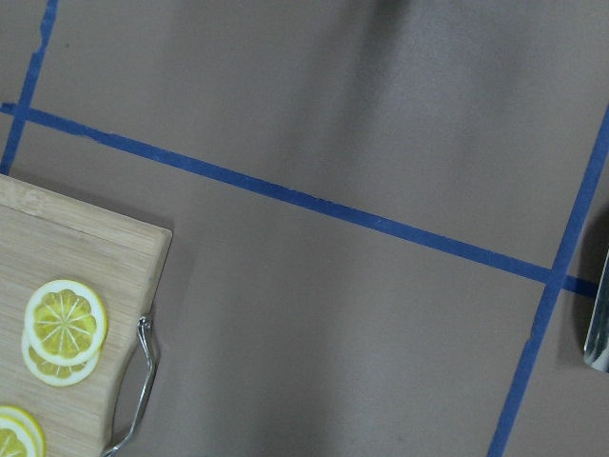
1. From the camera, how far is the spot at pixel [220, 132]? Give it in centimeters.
31.5 cm
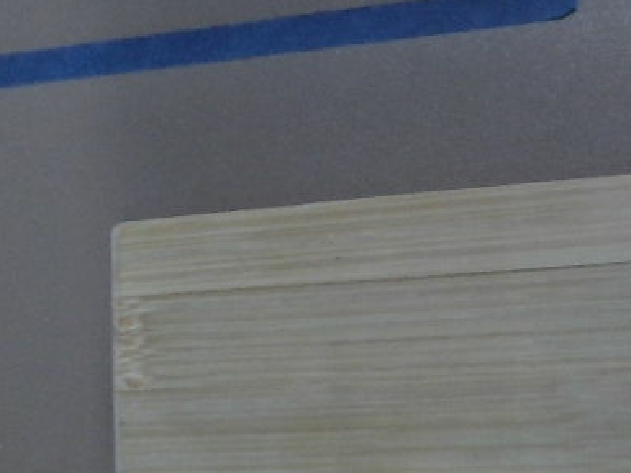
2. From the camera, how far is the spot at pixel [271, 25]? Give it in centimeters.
20.8 cm
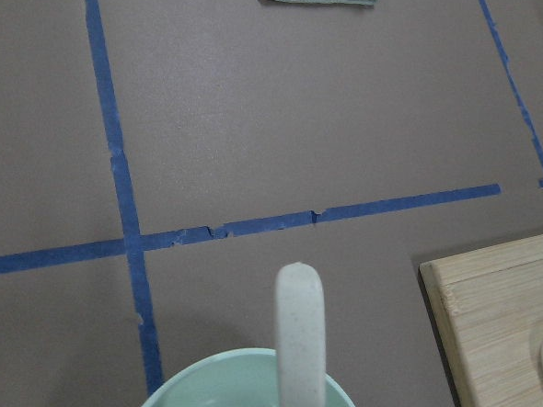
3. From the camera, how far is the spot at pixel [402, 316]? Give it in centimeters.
31.0 cm
